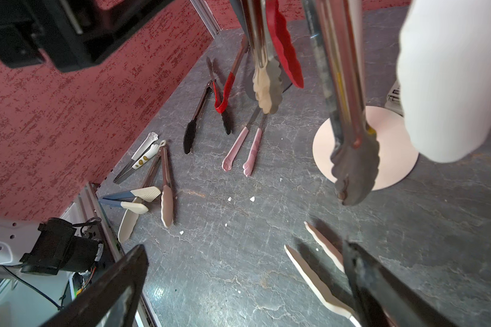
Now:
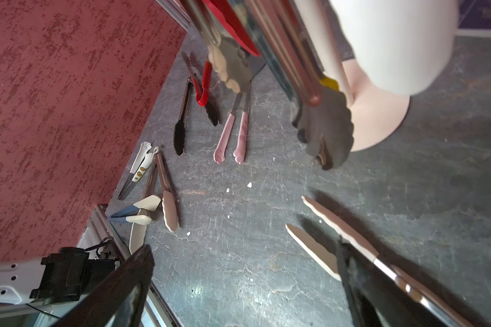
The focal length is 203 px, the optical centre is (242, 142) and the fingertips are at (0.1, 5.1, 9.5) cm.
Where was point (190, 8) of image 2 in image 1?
[255, 36]
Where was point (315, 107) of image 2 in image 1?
[355, 149]
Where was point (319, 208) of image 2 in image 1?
[320, 236]
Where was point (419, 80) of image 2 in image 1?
[455, 151]
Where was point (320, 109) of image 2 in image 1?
[357, 151]
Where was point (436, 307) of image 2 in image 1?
out of view
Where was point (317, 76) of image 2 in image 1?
[364, 123]
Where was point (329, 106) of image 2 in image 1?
[363, 150]
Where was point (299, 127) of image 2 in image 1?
[334, 163]
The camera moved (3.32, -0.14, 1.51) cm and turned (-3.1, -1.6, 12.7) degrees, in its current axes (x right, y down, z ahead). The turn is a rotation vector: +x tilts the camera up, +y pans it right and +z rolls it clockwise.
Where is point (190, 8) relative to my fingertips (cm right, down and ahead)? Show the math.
In image 1: (255, 36)
Lens distortion: small
Corrected for the turn = (255, 36) rotated by (3.1, 1.6, -12.7) degrees = (236, 21)
Disparity in x = 236 - 190 = 46 px
Pixels from centre = 236 - 242 = -6 px
Depth = (focal length * move right - pixels from centre * move ahead) / disparity = (203 * 3.32 - (-6) * 1.51) / 46 = (673.96 - (-9.06)) / 46 = 683.02 / 46 = 14.8 cm
Right of the camera: about -3.8 cm
Down from the camera: about -9.2 cm
From the fingertips = (right, down, depth) - fingertips = (-3.8, -9.2, 14.8) - (0.1, 5.1, 9.5) = (-3.9, -14.3, 5.3) cm
Would the fingertips close on that exact spot? no
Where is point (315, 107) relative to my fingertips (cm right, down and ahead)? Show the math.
In image 1: (355, 149)
Lens distortion: small
Corrected for the turn = (355, 149) rotated by (3.1, 1.6, -12.7) degrees = (360, 112)
Disparity in x = 360 - 315 = 45 px
Pixels from centre = 360 - 242 = 118 px
Depth = (focal length * move right - pixels from centre * move ahead) / disparity = (203 * 3.32 - 118 * 1.51) / 45 = (673.96 - 178.18) / 45 = 495.78 / 45 = 11.0 cm
Right of the camera = (x - centre x) * depth / focal length = (315 - 242) * 11.0 / 203 = 4.0 cm
Down from the camera = (y - centre y) * depth / focal length = (107 - 142) * 11.0 / 203 = -1.9 cm
From the fingertips = (right, down, depth) - fingertips = (4.0, -1.9, 11.0) - (0.1, 5.1, 9.5) = (3.9, -7.0, 1.5) cm
Would the fingertips close on that exact spot? no
